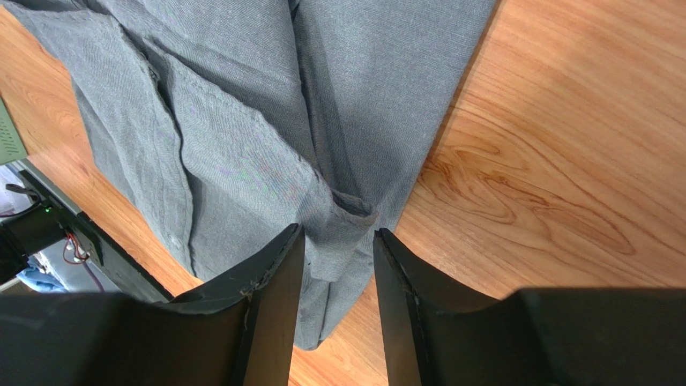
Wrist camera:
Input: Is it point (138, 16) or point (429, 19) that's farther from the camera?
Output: Point (138, 16).
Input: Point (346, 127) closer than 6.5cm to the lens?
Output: No.
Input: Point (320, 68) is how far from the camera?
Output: 14.6cm.
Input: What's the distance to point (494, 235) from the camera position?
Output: 14.3cm.
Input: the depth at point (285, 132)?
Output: 15.7cm.
